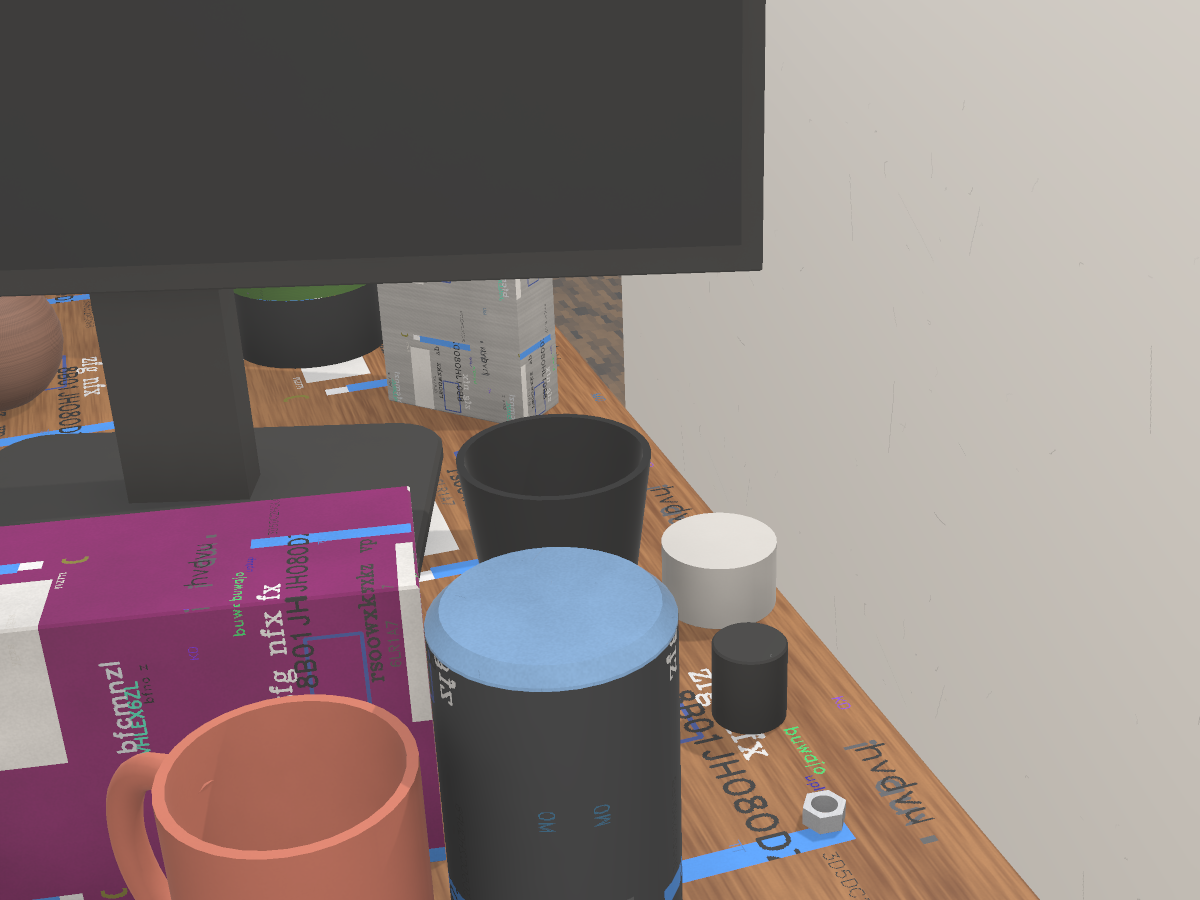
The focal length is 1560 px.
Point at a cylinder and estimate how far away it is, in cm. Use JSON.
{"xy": [749, 678], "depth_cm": 54.0}
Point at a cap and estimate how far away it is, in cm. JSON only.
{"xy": [720, 569], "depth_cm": 60.1}
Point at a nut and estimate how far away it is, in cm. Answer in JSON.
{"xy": [821, 806], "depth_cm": 51.1}
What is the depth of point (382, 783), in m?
0.416
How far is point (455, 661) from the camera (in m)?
0.385
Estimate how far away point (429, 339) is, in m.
0.792
